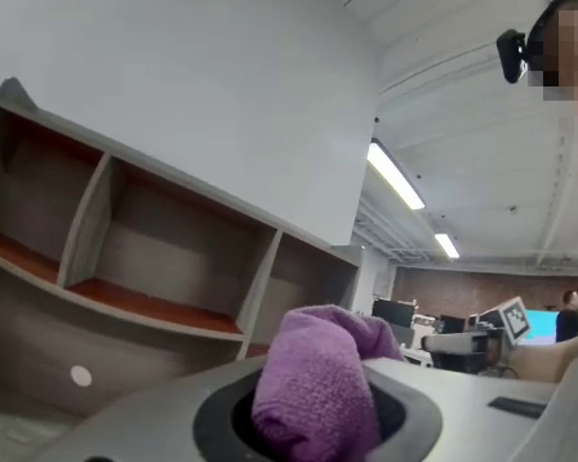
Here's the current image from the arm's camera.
Can you tell how far the point at (398, 87) is from the camera? Roughly is fine. Don't use digits.

One hundred thirty-one centimetres

If you measured straight from the point at (461, 145) to the point at (203, 328) with a ruler, what would you get? Roughly is fine. Don't use digits.

Two hundred forty-three centimetres

The point at (190, 152) is how far from the camera? Roughly is fine. Don't use digits.

Forty centimetres

I'd like the distance from the camera to the point at (203, 328). Roughly is fine. Don't use digits.

Twenty-seven centimetres

What is the depth value of the point at (125, 220)? Roughly is fine. Don't use digits.

Thirty-one centimetres

How far does the point at (209, 285) sit from the point at (398, 87)? Roughly is fine. Don't use digits.

One hundred ninety-three centimetres

